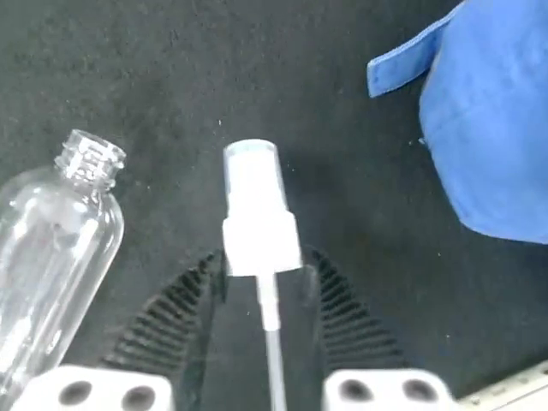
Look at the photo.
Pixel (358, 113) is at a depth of 16 cm.
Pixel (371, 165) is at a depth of 16 cm.
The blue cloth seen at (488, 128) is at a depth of 12 cm.
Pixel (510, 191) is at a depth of 12 cm.
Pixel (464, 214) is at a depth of 14 cm.
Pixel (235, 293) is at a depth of 16 cm.
